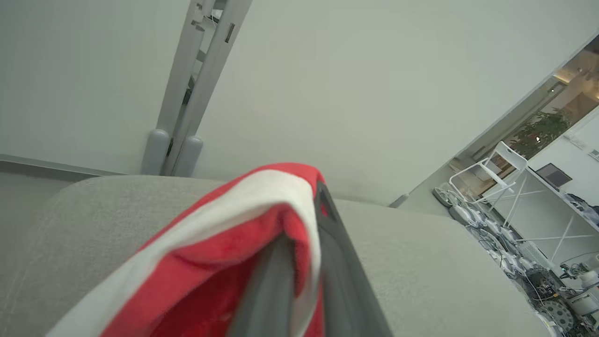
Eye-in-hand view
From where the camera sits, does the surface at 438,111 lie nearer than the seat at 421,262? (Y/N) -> N
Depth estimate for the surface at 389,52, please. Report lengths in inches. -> roughly 20.5 in
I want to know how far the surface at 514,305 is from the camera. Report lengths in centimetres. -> roughly 53.2 cm
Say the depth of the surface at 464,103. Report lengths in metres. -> roughly 0.718 m
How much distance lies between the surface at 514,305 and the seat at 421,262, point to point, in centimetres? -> roughly 34.1 cm
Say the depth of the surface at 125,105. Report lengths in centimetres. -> roughly 44.1 cm
